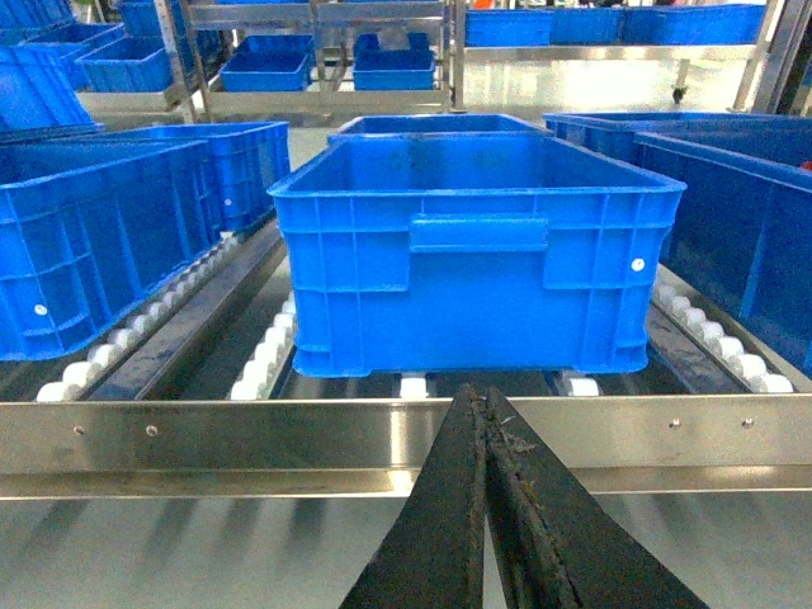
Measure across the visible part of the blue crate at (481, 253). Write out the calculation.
True size: about 29.0 cm
Endpoints: (289, 257), (658, 251)
Apparent size = sqrt((658 - 289)^2 + (257 - 251)^2) = 369 px
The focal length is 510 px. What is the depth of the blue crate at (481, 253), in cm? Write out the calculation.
Distance = focal length * true size / apparent size = 510 * 29.0 / 369 = 40.1 cm
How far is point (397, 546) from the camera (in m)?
0.06
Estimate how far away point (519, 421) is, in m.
0.09
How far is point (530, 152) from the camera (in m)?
0.77
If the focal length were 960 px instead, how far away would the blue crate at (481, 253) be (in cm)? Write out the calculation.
Distance = focal length * true size / apparent size = 960 * 29.0 / 369 = 75.4 cm
